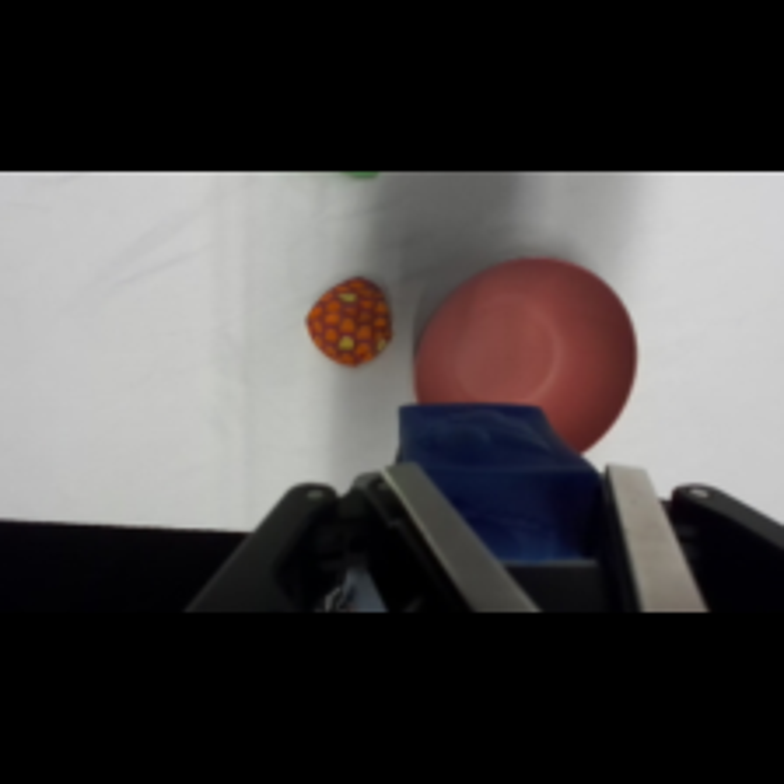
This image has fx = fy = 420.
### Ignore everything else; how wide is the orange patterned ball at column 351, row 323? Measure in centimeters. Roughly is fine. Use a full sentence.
For the orange patterned ball at column 351, row 323, the width is 7 centimeters.

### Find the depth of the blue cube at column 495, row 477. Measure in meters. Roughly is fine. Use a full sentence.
The camera sees the blue cube at column 495, row 477 at a depth of 0.12 meters.

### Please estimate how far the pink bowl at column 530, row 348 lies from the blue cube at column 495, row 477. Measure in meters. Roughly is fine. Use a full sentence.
The vector from the pink bowl at column 530, row 348 to the blue cube at column 495, row 477 has a length of 0.29 meters.

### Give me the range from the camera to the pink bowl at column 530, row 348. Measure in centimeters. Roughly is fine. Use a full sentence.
In this image, the depth of the pink bowl at column 530, row 348 is roughly 39 centimeters.

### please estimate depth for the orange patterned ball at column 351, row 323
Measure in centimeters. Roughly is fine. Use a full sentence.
In this image, the depth of the orange patterned ball at column 351, row 323 is roughly 33 centimeters.

